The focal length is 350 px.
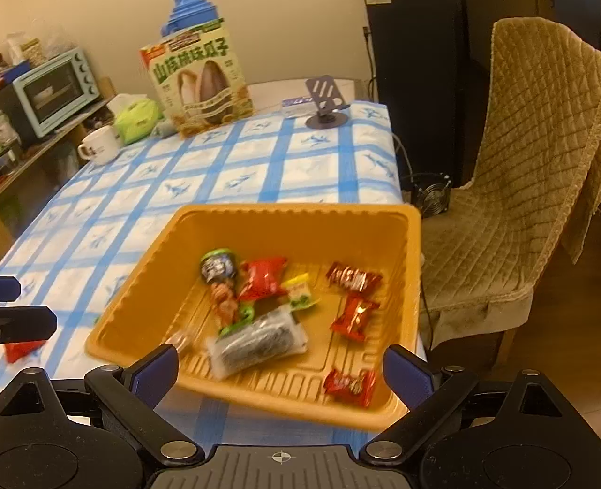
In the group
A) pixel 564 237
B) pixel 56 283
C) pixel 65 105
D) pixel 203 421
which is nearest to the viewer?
pixel 203 421

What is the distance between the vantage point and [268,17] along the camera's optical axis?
1165 mm

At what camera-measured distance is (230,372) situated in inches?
11.37

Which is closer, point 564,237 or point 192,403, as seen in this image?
point 192,403

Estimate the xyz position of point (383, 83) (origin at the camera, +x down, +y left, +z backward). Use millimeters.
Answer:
(-508, -265, -1010)

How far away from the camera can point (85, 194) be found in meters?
0.687

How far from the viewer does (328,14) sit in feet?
3.722

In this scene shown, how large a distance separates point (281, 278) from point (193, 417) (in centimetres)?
17.4

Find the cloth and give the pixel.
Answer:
[19,349]

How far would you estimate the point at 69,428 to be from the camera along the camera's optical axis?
5.2 centimetres

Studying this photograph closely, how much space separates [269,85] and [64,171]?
107.7cm

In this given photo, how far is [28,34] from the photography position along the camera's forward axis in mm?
1112

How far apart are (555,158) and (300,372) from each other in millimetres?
618

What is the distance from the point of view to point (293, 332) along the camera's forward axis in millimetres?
304

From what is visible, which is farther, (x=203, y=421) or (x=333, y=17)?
(x=333, y=17)

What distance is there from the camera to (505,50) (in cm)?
64.3

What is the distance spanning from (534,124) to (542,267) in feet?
1.021

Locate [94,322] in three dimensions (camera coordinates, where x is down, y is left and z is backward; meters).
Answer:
(0.096, 0.259, -0.381)
